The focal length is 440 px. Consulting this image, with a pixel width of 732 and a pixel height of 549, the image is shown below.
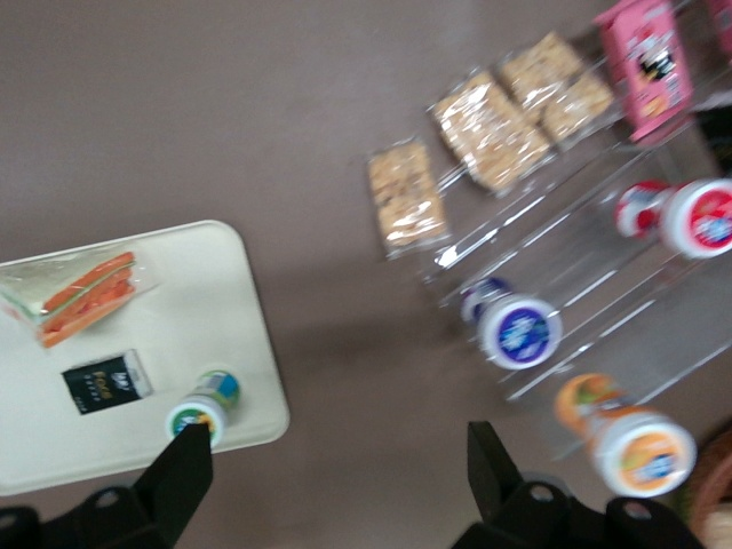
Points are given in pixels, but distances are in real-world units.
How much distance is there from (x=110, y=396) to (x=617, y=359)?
1.897 ft

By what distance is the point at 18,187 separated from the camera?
455 mm

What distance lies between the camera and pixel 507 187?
0.43 meters

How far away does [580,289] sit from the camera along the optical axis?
1.635 feet

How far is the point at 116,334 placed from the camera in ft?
1.61

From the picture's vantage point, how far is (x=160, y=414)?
0.51 m

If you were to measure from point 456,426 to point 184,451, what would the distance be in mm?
458

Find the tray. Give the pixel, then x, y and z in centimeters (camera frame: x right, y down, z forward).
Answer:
[212, 297], at (-17.5, 2.5, 48.5)

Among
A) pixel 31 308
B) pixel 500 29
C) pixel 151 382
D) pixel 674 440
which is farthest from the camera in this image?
pixel 151 382

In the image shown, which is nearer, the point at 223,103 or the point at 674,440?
the point at 674,440

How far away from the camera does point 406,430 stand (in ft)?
1.73

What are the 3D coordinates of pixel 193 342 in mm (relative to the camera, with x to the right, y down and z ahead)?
(-200, 76, 495)

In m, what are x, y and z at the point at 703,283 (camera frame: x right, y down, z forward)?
(0.384, 0.009, 0.503)

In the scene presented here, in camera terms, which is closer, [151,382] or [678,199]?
[678,199]

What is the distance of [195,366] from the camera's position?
50.1cm

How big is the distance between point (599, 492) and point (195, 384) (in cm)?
51.9

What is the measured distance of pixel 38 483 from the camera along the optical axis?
52.5 centimetres

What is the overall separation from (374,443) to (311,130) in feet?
1.20
